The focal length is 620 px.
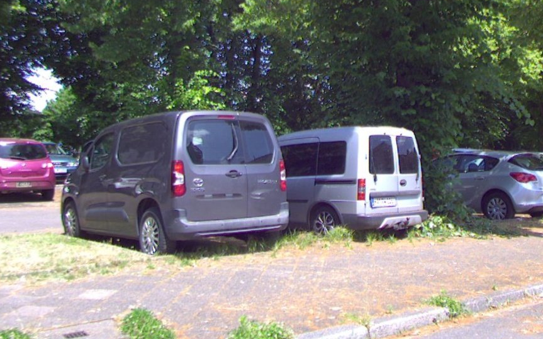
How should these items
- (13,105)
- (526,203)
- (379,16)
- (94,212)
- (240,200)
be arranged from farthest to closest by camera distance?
(13,105), (526,203), (379,16), (94,212), (240,200)

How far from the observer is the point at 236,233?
27.8 ft

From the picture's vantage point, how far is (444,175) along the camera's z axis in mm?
11075

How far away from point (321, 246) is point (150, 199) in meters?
2.30

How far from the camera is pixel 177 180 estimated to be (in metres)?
7.27

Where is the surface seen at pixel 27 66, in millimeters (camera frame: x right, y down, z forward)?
(-15296, -6278, 39655)

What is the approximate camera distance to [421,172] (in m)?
9.65

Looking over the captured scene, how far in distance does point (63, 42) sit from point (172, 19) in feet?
68.3

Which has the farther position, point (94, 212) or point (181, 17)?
point (181, 17)

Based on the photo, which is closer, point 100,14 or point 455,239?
point 455,239

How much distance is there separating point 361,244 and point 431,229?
1.73m

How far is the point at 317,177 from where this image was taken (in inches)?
372

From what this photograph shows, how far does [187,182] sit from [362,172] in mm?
3064

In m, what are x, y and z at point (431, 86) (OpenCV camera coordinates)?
(2.77, -1.38, 10.61)

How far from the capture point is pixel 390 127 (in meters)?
9.30

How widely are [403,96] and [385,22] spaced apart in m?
1.40

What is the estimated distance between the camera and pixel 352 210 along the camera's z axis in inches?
350

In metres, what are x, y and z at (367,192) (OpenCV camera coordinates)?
(1.38, 0.30, 8.87)

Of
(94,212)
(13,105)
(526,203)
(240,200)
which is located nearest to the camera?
(240,200)

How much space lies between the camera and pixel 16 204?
14.6 metres

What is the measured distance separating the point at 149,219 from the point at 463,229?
5145 mm

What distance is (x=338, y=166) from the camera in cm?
954

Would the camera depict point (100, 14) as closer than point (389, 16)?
No
